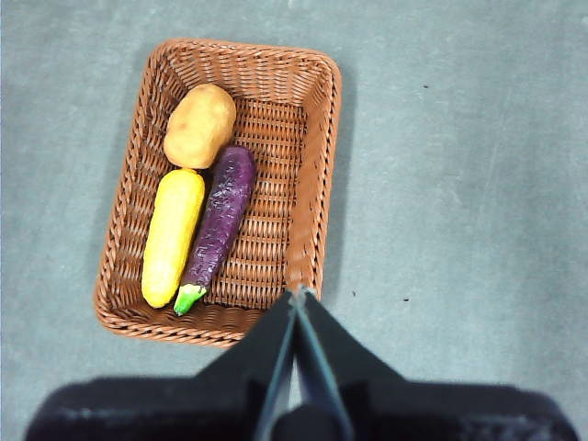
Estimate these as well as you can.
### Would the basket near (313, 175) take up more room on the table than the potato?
yes

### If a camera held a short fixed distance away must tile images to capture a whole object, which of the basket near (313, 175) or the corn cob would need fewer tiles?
the corn cob

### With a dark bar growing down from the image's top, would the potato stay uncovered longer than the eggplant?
no

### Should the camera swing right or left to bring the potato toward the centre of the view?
left

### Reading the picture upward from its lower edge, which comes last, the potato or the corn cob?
the potato

